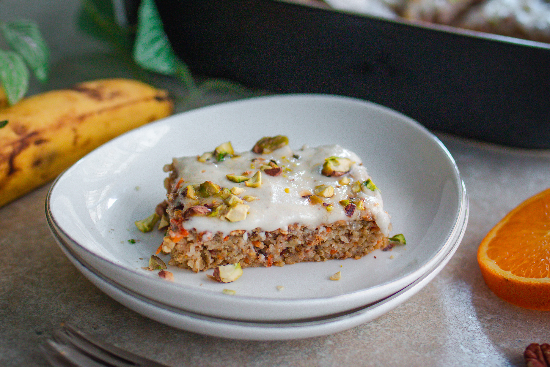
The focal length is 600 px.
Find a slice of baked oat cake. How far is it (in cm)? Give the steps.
Pixel: (271, 206)
Opposite edges: (167, 209), (381, 203)
Apparent size = sqrt((381 - 167)^2 + (209 - 203)^2) = 214 px
Real size: about 8.7 cm
Depth = focal length * real size / apparent size = 600 * 8.7 / 214 = 24.4 cm
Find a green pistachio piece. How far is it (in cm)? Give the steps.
Pixel: (269, 144)
Opposite edges: (252, 149), (287, 138)
Apparent size = sqrt((287 - 252)^2 + (149 - 138)^2) = 37 px
Real size: about 1.7 cm
Depth = focal length * real size / apparent size = 600 * 1.7 / 37 = 27.6 cm
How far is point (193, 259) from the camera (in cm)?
23.5
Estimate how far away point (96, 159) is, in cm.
27.4
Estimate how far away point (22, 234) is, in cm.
27.8
